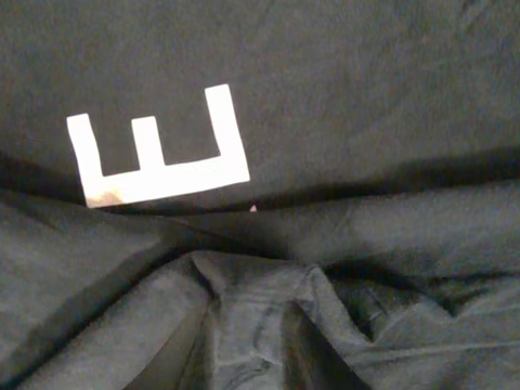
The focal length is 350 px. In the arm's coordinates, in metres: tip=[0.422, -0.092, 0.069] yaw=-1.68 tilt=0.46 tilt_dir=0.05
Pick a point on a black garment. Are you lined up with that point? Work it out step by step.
Black garment: at (402, 277)
Where the gripper would land: (259, 272)
Error right in the image ~ 0.066 m
Error up in the image ~ -0.005 m
Image right, in the arm's axes = (cos(yaw), sin(yaw)) = (cos(-1.68), sin(-1.68)) = (-0.109, -0.994)
Image up, in the arm's axes = (-sin(yaw), cos(yaw)) = (0.994, -0.109)
Move = error right * image right + error up * image up = 0.066 * (-0.109, -0.994) + (-0.005) * (0.994, -0.109) = (-0.012, -0.065) m
Target = tip + move = (0.422, -0.092) + (-0.012, -0.065) = (0.410, -0.157) m
Distance to move = sqrt((-0.012)**2 + (-0.065)**2) = 0.066 m
Lined up (within 0.02 m)? 0.066 >= 0.02, so no
